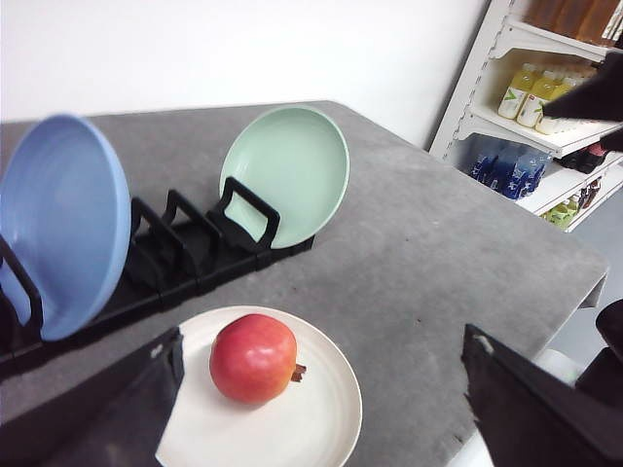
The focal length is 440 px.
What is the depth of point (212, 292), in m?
0.528
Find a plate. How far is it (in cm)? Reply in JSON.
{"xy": [312, 427], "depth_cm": 42.0}
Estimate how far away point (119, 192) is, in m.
0.367
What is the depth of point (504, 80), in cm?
162.4
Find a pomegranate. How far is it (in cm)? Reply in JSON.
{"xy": [253, 359], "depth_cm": 38.0}
